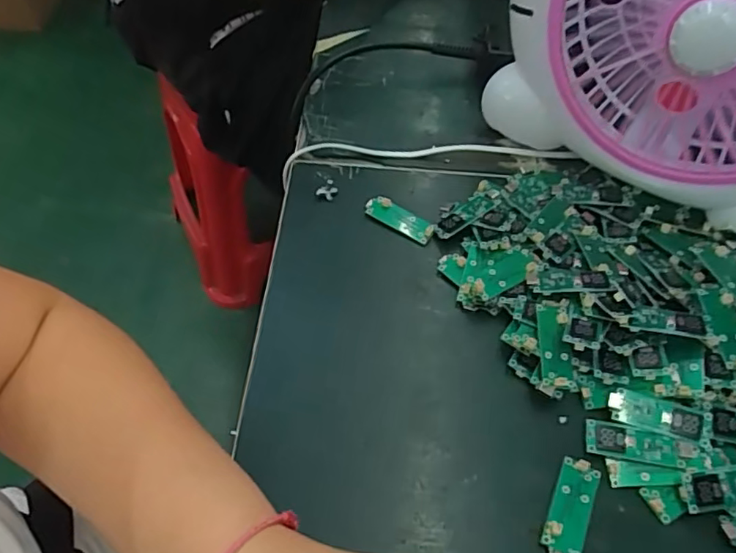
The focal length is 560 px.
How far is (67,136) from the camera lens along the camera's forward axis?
174.0 cm

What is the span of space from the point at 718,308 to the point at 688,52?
0.459ft

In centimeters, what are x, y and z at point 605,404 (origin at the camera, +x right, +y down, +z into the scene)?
(13.0, 7.0, 30.7)

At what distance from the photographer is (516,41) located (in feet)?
1.273

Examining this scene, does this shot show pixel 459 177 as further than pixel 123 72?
No

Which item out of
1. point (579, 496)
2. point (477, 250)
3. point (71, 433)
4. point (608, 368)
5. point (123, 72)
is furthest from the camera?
point (123, 72)

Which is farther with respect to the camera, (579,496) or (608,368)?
(608,368)

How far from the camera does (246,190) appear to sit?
102.5 cm

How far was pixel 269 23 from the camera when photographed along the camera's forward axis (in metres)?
0.703

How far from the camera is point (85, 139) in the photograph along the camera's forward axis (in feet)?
5.664

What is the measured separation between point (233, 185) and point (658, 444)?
2.889 feet

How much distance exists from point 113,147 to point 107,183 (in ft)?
0.364

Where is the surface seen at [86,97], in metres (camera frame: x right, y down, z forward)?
(-0.855, -0.543, 1.709)

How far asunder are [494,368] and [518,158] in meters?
0.176

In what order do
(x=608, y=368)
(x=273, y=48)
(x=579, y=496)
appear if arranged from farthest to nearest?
(x=273, y=48) > (x=608, y=368) > (x=579, y=496)

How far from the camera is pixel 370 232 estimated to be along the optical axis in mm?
386

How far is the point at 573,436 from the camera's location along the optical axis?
0.302 meters

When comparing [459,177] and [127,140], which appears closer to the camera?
[459,177]

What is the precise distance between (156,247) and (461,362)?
1.224 m

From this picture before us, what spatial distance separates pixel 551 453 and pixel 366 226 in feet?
0.609

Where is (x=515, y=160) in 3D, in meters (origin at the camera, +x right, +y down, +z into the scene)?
(0.111, -0.087, 0.422)

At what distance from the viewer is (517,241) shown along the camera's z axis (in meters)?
0.363

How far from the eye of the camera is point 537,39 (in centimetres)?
37.2
